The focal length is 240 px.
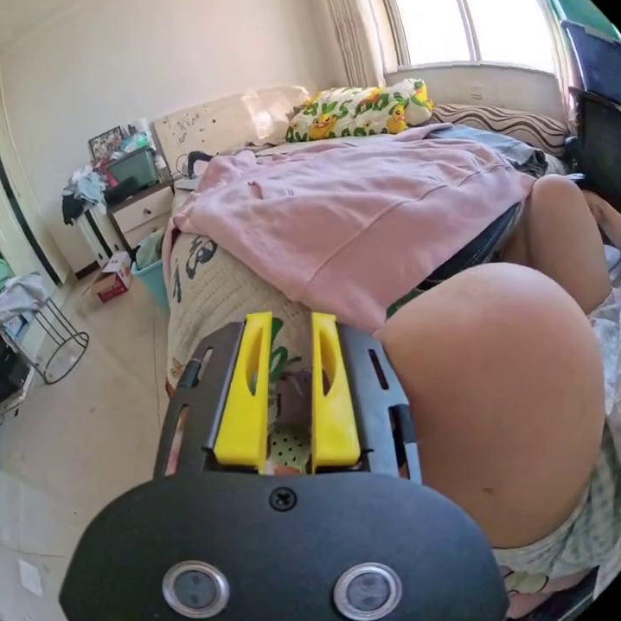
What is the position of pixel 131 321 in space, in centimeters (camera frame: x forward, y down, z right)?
(130.9, 7.4, -115.9)

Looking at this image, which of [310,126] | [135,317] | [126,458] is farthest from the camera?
[310,126]

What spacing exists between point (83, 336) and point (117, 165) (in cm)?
163.9

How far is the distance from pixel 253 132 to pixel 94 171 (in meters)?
1.831

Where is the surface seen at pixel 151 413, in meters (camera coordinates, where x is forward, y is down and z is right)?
(0.809, 0.428, -0.640)

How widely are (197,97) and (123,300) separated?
2401 mm

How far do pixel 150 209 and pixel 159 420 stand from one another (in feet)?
6.374

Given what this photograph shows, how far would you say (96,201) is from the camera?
1530 millimetres

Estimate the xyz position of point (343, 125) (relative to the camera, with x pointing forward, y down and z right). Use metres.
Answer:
(1.683, -1.530, 0.310)

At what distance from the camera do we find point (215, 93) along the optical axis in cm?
199.2

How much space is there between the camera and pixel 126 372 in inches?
38.97

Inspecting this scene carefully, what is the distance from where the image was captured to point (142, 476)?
0.614 metres

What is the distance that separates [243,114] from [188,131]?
67.9 centimetres

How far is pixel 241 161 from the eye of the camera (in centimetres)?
70.6

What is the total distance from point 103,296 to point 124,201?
2.995ft

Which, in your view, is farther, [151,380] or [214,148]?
[214,148]

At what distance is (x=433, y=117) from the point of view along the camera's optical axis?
150.8cm

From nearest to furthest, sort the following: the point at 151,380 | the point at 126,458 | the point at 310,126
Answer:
the point at 126,458, the point at 151,380, the point at 310,126

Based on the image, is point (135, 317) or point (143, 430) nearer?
point (143, 430)

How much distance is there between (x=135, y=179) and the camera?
177.7 cm

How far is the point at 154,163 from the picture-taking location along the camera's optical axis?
190.9cm

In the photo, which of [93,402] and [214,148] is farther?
[214,148]

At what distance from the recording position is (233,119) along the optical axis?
2.217 m
